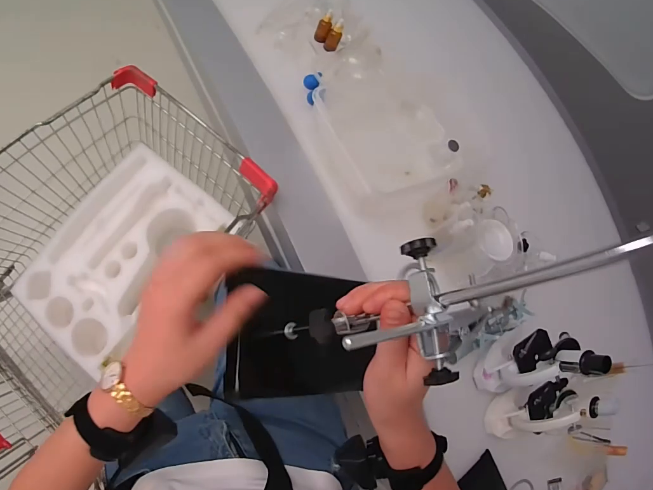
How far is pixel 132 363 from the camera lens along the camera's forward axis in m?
0.273

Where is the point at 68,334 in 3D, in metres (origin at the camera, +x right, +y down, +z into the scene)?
(-0.522, 0.182, 0.660)

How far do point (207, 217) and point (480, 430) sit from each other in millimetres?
737

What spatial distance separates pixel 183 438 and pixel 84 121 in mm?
641

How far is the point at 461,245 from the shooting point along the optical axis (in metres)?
0.679

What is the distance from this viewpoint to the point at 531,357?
66.9 centimetres

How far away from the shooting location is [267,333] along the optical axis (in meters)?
0.411

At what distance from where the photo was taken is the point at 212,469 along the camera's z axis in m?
0.340

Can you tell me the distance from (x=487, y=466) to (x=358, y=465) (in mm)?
538

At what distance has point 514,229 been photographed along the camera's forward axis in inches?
28.12

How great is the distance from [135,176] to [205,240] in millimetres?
577

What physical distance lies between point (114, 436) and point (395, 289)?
0.257m

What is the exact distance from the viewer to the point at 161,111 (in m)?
0.716

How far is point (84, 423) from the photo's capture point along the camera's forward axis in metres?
0.259

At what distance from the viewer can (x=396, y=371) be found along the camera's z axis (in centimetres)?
26.3

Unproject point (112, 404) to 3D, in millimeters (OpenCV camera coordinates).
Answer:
(-171, 131, 265)

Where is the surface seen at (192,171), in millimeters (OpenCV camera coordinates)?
(-294, -167, 827)
